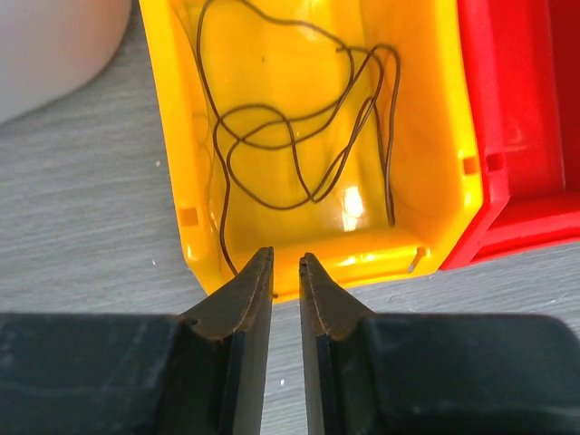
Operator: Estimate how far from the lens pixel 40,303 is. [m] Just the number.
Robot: 0.200
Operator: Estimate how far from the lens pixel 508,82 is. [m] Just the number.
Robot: 0.218
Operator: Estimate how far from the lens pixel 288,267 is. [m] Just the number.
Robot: 0.175
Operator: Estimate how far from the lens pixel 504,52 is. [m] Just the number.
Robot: 0.216
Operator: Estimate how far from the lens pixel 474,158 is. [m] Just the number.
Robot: 0.141
